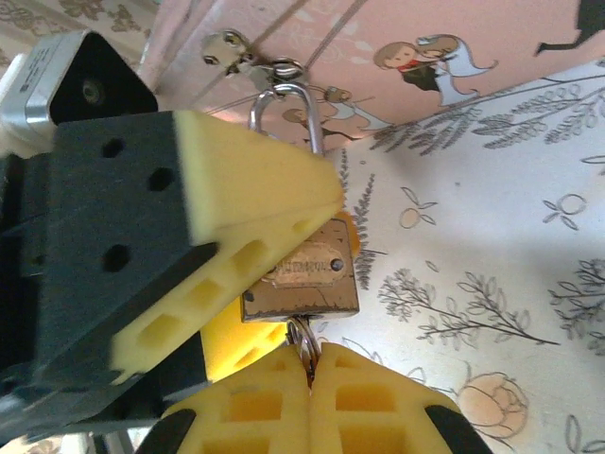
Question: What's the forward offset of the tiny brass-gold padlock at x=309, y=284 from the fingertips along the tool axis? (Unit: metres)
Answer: around 0.006 m

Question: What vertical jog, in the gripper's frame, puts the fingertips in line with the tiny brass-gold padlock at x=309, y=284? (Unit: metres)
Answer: up 0.021 m

